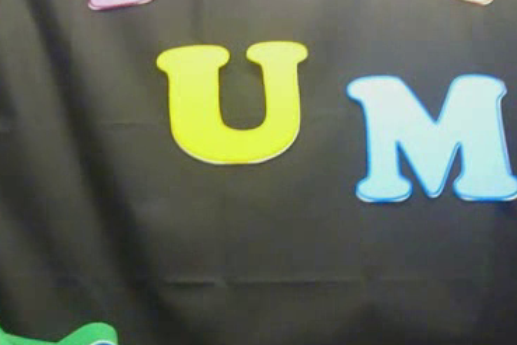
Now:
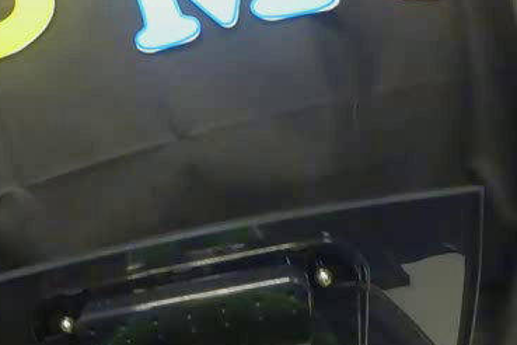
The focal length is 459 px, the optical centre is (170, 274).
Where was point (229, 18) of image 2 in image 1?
[435, 189]
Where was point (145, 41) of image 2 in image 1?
[364, 190]
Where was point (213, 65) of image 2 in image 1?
[411, 226]
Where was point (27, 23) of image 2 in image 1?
[271, 139]
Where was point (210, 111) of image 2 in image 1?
[399, 262]
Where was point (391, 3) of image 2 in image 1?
out of view
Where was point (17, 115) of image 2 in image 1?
[240, 218]
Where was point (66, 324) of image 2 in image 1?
out of view
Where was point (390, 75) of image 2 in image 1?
out of view
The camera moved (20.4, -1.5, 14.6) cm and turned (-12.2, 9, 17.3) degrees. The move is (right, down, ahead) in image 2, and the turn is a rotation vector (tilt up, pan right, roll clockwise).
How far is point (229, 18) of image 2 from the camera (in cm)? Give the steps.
Match in image 1: (435, 189)
Lens distortion: too large to triangulate
Depth ≈ 64.3 cm
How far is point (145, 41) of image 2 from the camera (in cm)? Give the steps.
Match in image 1: (364, 190)
Lens distortion: too large to triangulate
Depth ≈ 67.8 cm
